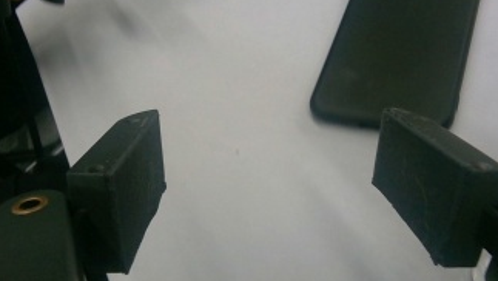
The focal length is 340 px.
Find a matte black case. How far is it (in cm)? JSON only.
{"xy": [397, 54], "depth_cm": 19.6}
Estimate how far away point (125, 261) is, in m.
0.076
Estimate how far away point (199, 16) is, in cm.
30.6
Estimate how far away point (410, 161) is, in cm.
8.9
